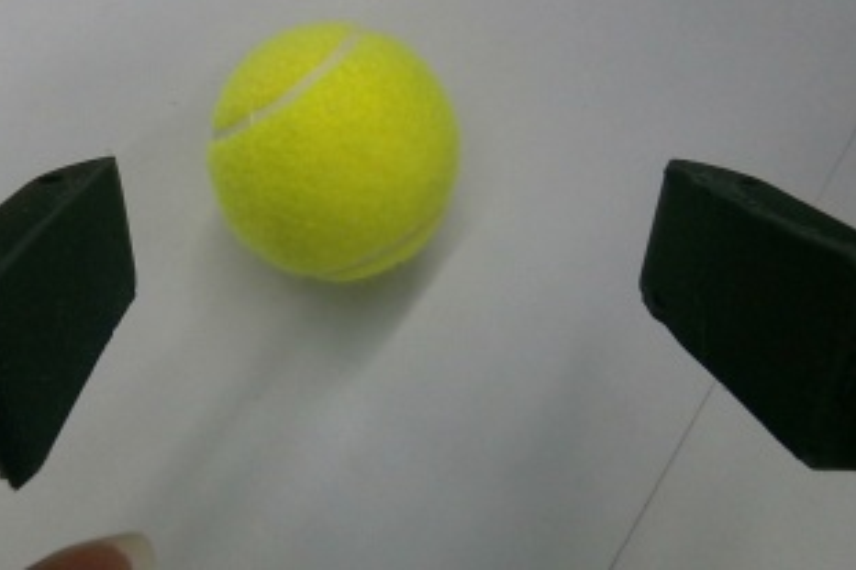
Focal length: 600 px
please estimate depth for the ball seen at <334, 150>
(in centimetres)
12.9 centimetres

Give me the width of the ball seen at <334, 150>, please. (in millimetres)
60 millimetres

